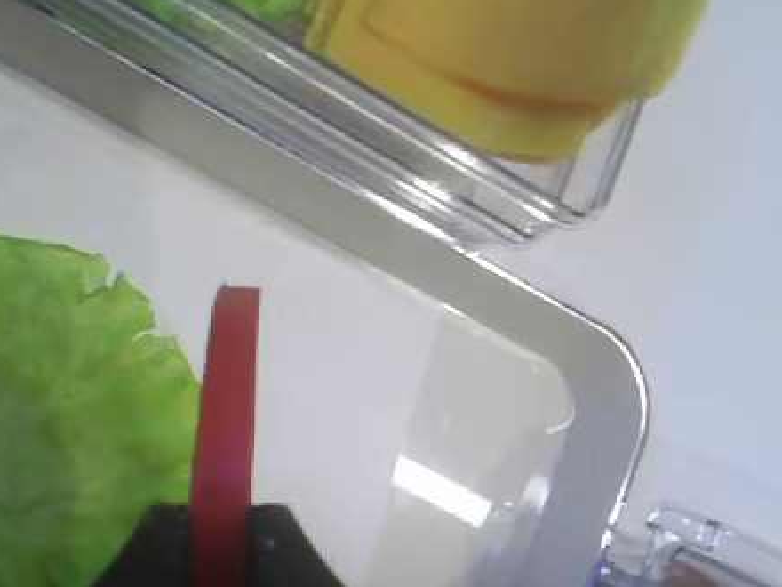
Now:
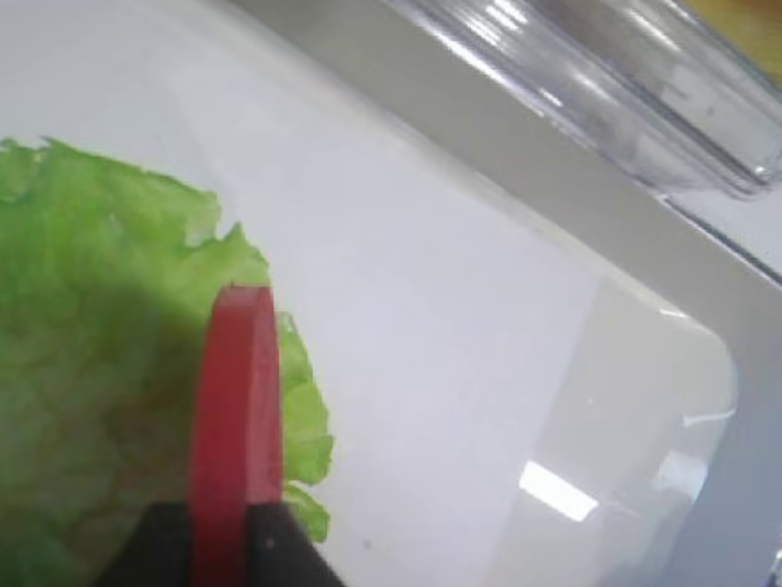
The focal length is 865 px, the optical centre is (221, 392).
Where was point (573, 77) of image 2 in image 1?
[371, 169]
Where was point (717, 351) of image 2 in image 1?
[547, 373]
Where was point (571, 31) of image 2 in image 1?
[355, 133]
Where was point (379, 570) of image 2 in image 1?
hidden
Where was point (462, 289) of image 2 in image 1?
[324, 331]
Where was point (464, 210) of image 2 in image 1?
[321, 271]
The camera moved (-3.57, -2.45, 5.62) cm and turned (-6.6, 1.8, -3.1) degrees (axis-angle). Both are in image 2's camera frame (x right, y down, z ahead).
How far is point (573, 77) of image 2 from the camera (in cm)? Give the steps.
In image 1: (371, 169)
Lens distortion: small
With the camera's turn undone = (371, 169) rotated by (6.6, -1.8, 3.1) degrees = (363, 69)
Disparity in x = 363 - 573 = -210 px
Pixels from centre = 363 - 221 = 142 px
Depth = (focal length × move right - pixels from centre × move ahead) / disparity = (865 × (-3.57) - 142 × 5.62) / (-210) = (-3088.05 - 798.04) / (-210) = -3886.09 / (-210) = 18.5 cm
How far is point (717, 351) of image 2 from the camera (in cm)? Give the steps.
In image 1: (547, 373)
Lens distortion: small
With the camera's turn undone = (547, 373) rotated by (6.6, -1.8, 3.1) degrees = (522, 290)
Disparity in x = 522 - 717 = -195 px
Pixels from centre = 522 - 221 = 301 px
Depth = (focal length × move right - pixels from centre × move ahead) / disparity = (865 × (-3.57) - 301 × 5.62) / (-195) = (-3088.05 - 1691.62) / (-195) = -4779.67 / (-195) = 24.5 cm
